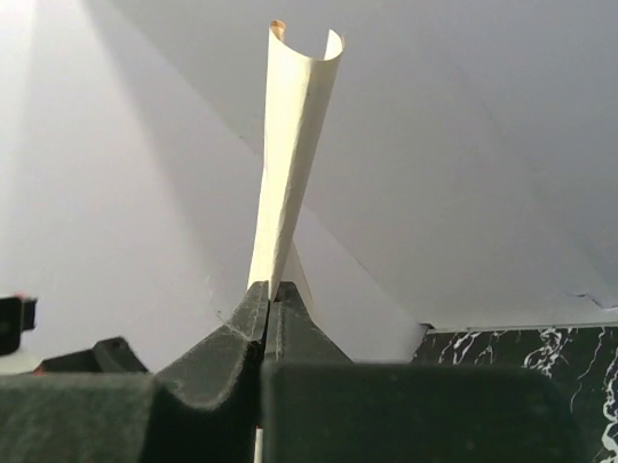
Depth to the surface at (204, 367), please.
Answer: It's roughly 8.2 cm from the lens.
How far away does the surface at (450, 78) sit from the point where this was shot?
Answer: About 59.1 cm.
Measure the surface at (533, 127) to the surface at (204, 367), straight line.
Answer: Around 58.1 cm, point to point.
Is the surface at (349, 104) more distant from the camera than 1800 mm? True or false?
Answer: false
